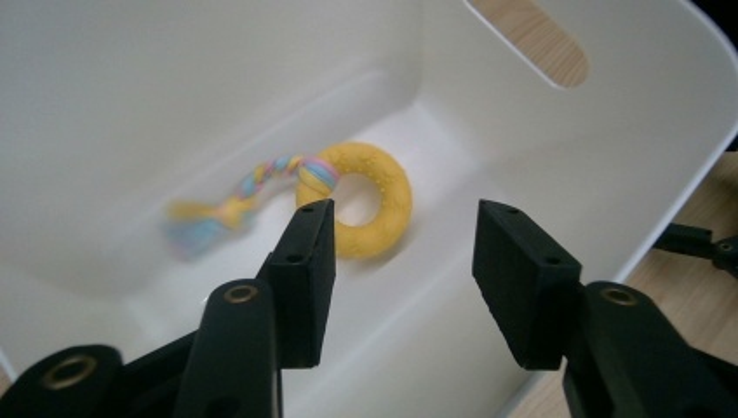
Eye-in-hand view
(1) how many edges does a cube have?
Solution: a cube has 12 edges.
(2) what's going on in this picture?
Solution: a black two-fingered gripper is reaching over a white bin that has a yellow ring toy with a colorful braided rope inside.
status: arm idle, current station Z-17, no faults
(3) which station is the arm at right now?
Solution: station Z-17
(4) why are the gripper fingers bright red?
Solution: they're not red, they're black.
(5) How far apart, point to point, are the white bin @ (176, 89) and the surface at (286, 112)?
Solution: 78 mm
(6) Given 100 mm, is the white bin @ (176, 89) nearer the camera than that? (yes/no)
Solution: no
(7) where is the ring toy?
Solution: it's lying in the bottom of the white bin.
